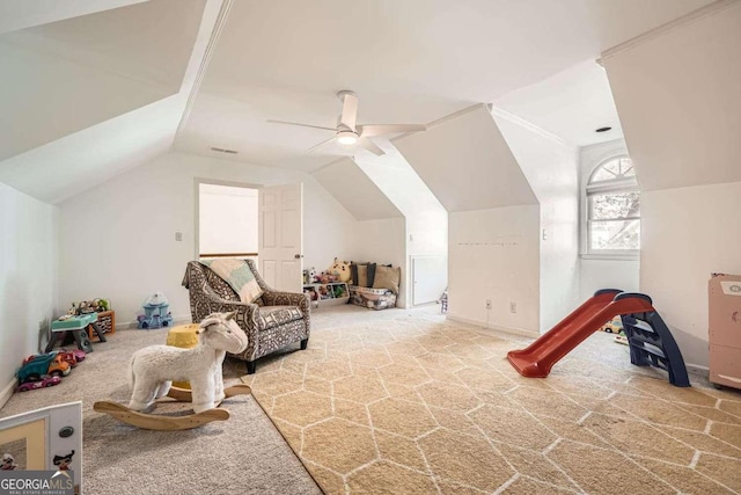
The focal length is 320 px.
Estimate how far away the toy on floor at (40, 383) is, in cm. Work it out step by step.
Edge pixels: (17, 389), (62, 378)
True size: about 34.5 cm
Apparent size = sqrt((62 - 17)^2 + (389 - 378)^2) = 46 px
Distance = focal length * true size / apparent size = 320 * 34.5 / 46 = 240.0 cm
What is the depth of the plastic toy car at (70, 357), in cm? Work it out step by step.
Edge pixels: (58, 354), (85, 354)
True size: about 23.9 cm
Apparent size = 85 - 58 = 27 px
Distance = focal length * true size / apparent size = 320 * 23.9 / 27 = 283.3 cm
